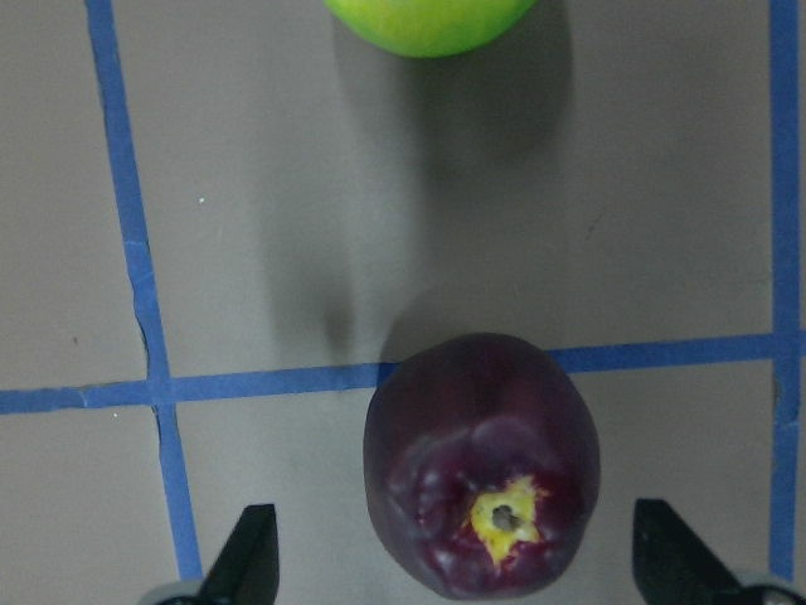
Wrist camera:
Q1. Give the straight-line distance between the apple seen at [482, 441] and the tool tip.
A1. I estimate 2.4 cm.

